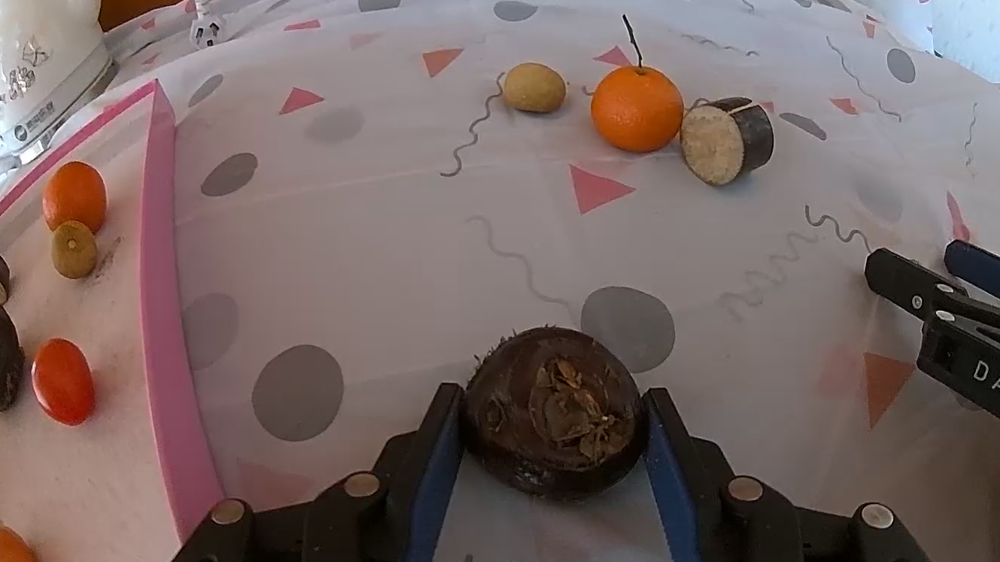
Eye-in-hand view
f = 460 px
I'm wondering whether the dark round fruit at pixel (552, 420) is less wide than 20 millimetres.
No
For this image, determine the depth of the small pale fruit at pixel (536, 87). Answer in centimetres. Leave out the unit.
20.3
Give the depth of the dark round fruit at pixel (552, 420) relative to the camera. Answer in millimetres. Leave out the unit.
103
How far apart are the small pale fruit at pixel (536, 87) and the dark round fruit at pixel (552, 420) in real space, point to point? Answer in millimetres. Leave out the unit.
157
